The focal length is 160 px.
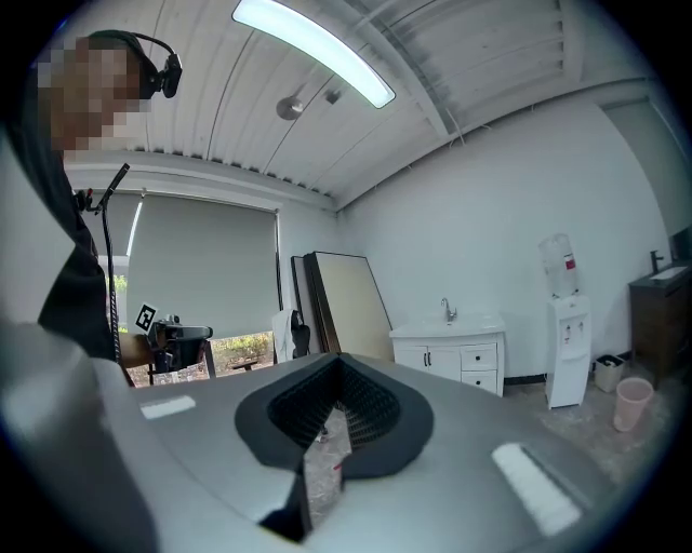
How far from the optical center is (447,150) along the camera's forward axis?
153.4 centimetres

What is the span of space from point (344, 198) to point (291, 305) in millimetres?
1880

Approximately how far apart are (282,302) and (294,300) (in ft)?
0.836

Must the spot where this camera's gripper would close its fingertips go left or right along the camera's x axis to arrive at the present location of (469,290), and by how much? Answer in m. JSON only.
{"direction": "right", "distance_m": 1.334}

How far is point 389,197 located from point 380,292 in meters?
1.365

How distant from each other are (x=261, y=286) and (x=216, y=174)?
1.491 metres

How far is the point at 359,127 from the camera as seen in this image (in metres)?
1.439

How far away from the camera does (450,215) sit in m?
1.585

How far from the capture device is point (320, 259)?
183.6 centimetres

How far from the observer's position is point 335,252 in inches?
101.63

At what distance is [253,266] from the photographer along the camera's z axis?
6.291ft

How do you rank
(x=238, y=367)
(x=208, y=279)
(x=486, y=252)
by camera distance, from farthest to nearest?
(x=208, y=279), (x=486, y=252), (x=238, y=367)

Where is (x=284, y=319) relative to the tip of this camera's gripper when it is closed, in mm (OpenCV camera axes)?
(-546, 391, 1396)

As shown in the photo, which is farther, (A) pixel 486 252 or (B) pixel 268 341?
(B) pixel 268 341

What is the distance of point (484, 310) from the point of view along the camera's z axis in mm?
1318

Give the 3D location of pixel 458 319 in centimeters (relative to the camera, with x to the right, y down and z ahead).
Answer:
(125.5, 49.4, 150.5)

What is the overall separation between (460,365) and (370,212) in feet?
7.301

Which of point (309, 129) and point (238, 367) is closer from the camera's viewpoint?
point (238, 367)

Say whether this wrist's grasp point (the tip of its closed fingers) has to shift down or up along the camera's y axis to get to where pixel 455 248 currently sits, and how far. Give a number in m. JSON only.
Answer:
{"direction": "up", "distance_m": 0.318}

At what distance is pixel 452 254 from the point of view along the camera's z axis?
158.4 cm

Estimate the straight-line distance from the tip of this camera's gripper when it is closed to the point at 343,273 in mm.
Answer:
1866

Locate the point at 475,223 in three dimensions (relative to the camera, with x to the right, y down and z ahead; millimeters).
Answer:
(1395, -529, 1398)

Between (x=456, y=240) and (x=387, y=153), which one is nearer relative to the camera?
(x=456, y=240)

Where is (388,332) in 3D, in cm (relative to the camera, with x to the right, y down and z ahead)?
(60.8, 77.1, 202.6)

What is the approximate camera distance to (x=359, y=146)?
5.564 feet

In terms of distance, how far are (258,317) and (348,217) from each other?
2.072 meters

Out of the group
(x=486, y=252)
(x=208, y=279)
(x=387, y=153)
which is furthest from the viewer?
(x=387, y=153)
